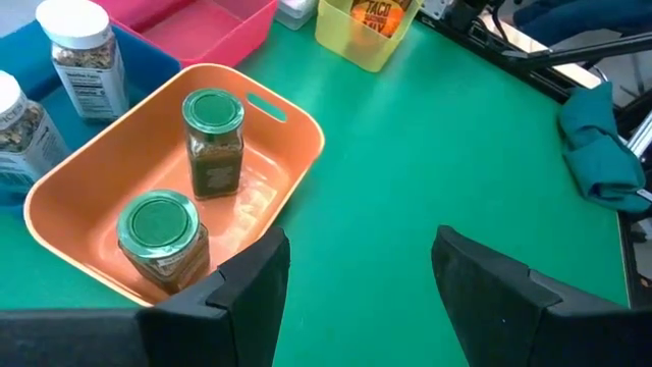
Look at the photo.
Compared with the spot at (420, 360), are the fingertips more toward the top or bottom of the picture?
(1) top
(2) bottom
1
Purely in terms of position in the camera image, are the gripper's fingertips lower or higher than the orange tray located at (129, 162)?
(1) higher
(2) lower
2
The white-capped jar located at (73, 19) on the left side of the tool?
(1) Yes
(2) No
1
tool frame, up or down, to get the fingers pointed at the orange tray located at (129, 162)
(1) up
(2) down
2
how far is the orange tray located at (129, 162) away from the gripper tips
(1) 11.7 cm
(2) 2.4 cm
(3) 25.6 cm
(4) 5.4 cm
3
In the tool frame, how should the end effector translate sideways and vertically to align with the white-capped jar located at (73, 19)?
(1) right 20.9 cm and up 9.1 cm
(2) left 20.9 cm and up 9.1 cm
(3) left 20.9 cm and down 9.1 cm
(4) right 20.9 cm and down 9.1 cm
2
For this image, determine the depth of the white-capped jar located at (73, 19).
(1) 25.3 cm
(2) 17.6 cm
1
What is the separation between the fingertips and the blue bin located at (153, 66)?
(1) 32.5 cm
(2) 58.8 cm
1
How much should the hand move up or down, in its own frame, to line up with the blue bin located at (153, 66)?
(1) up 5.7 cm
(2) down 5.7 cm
1
